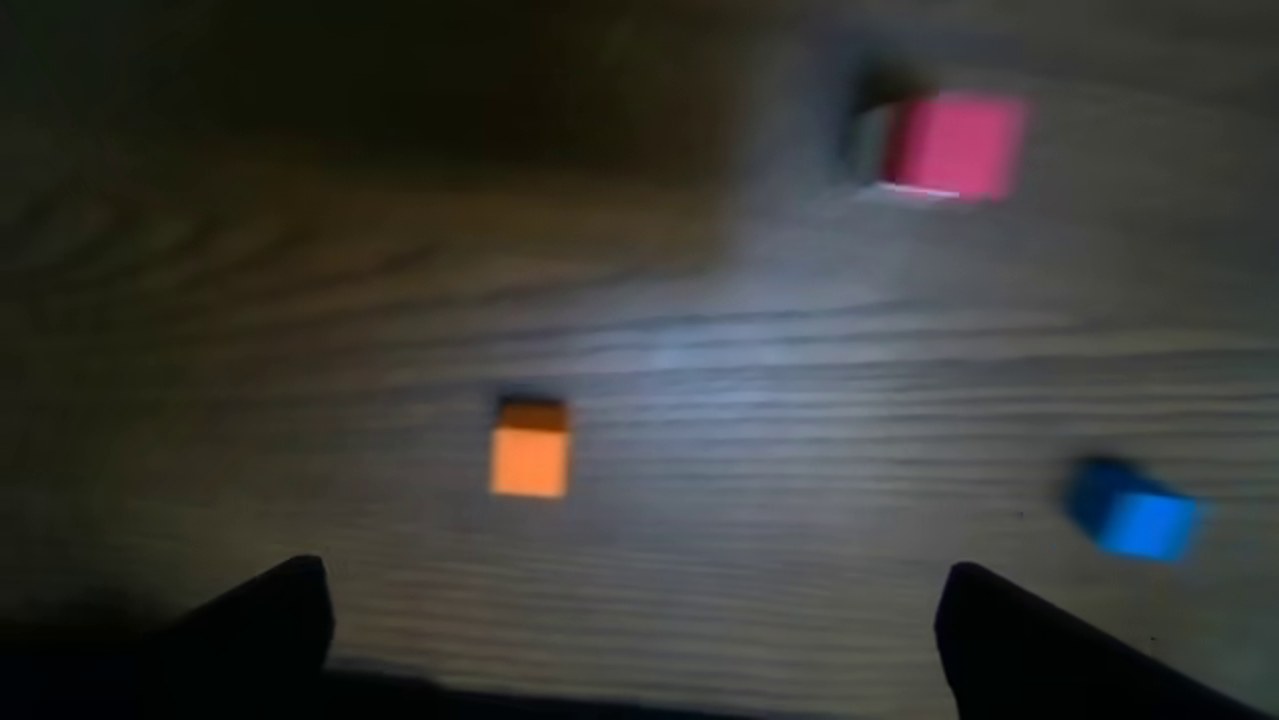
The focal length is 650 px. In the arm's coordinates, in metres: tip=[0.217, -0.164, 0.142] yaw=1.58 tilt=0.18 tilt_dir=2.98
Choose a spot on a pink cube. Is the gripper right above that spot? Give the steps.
Pink cube: pixel (956, 133)
Spot straight below the gripper: (624, 339)
Error right in the picture ≈ 0.090 m
Error up in the picture ≈ 0.075 m
Picture right, in the arm's axes = (cos(yaw), sin(yaw)) = (cos(1.58), sin(1.58)) = (-0.009, 1.000)
Picture up, in the arm's axes = (-sin(yaw), cos(yaw)) = (-1.000, -0.009)
Move = error right · picture right + error up · picture up = 0.090 · (-0.009, 1.000) + 0.075 · (-1.000, -0.009) = (-0.076, 0.089) m
Target = tip + move = (0.217, -0.164) + (-0.076, 0.089) = (0.141, -0.075) m
Distance to move = √((-0.076)² + 0.089²) = 0.117 m
Lined up (within 0.02 m)? 0.117 ≥ 0.02, so no
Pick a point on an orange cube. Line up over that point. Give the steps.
Orange cube: pixel (530, 437)
Spot straight below the gripper: (624, 339)
Error right in the picture ≈ -0.033 m
Error up in the picture ≈ -0.034 m
Picture right, in the arm's axes = (cos(yaw), sin(yaw)) = (cos(1.58), sin(1.58)) = (-0.009, 1.000)
Picture up, in the arm's axes = (-sin(yaw), cos(yaw)) = (-1.000, -0.009)
Move = error right · picture right + error up · picture up = -0.033 · (-0.009, 1.000) + (-0.034) · (-1.000, -0.009) = (0.034, -0.033) m
Target = tip + move = (0.217, -0.164) + (0.034, -0.033) = (0.251, -0.197) m
Distance to move = √(0.034² + (-0.033)²) = 0.047 m
Lined up to begin with (within 0.02 m)? 0.047 ≥ 0.02, so no
